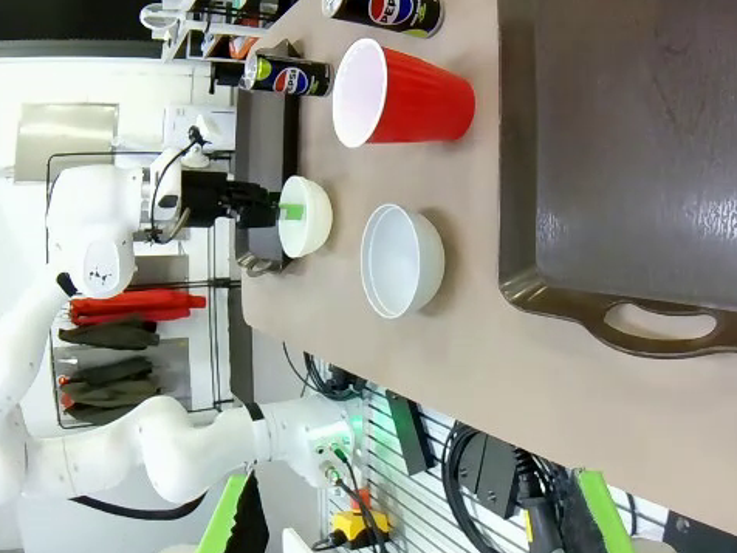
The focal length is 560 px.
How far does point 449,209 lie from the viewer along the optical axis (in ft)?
1.774

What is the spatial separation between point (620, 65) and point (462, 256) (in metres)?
0.235

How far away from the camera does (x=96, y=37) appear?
10.148 feet

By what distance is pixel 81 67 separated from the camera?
3152 millimetres

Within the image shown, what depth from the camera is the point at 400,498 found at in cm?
91.1

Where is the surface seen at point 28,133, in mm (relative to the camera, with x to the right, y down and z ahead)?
(-2162, -940, 3061)

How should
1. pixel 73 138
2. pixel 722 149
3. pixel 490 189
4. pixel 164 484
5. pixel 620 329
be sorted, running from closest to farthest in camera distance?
pixel 722 149
pixel 620 329
pixel 490 189
pixel 164 484
pixel 73 138

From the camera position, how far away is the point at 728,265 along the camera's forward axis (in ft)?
0.950

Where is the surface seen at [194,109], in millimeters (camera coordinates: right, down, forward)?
(-1170, -1129, 3553)

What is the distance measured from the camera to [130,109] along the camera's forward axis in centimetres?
339.7

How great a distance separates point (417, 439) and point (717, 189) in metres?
0.648

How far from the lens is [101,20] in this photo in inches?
121.30

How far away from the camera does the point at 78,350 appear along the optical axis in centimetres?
363.7

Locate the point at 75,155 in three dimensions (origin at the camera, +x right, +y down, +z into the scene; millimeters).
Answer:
(-1890, -803, 3245)

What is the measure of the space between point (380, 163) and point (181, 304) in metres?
3.600

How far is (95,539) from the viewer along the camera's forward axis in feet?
10.393

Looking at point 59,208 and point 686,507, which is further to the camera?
point 59,208

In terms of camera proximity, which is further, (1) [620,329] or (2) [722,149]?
(1) [620,329]

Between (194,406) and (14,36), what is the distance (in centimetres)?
297.9

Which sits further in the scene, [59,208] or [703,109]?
[59,208]

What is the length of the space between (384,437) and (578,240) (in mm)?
648

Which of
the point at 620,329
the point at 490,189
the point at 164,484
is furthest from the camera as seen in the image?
the point at 164,484

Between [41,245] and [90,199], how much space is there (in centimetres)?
313.0
